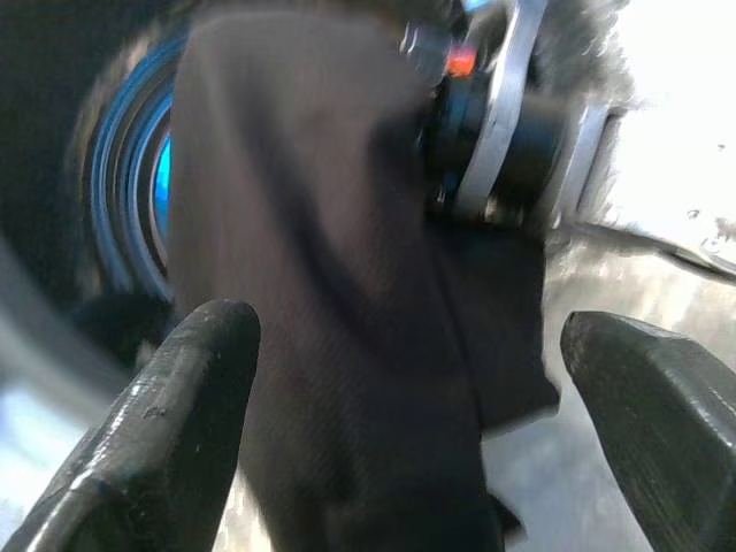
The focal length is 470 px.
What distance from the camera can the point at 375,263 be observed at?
0.381 ft

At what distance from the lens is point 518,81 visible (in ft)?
0.499

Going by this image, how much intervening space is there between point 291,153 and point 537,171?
84 millimetres

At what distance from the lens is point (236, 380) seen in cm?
8.3

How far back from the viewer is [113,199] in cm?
64.2

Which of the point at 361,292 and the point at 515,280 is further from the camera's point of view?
the point at 515,280

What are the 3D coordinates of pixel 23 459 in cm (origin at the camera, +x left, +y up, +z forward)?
(14.9, -8.0, 20.2)

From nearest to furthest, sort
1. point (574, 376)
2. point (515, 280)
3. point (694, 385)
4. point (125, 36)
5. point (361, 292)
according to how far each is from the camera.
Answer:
1. point (694, 385)
2. point (574, 376)
3. point (361, 292)
4. point (515, 280)
5. point (125, 36)

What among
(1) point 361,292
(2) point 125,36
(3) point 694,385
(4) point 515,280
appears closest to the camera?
(3) point 694,385

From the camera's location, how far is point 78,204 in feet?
1.984

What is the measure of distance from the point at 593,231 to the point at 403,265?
3.09 inches

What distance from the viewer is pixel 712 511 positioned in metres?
0.062

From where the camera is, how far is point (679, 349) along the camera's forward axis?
2.84 inches

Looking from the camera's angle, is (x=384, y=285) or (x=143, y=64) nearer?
(x=384, y=285)

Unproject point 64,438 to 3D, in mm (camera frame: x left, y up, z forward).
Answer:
(136, -73, 208)

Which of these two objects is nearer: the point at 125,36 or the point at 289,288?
the point at 289,288

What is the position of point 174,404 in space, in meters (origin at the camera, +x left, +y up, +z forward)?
(0.026, -0.017, 0.063)

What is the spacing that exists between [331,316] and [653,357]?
7.0 cm

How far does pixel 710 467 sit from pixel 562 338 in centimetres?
4.2

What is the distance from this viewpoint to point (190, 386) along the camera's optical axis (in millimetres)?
67

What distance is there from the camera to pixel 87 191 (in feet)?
2.016

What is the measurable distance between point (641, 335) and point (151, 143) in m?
0.716
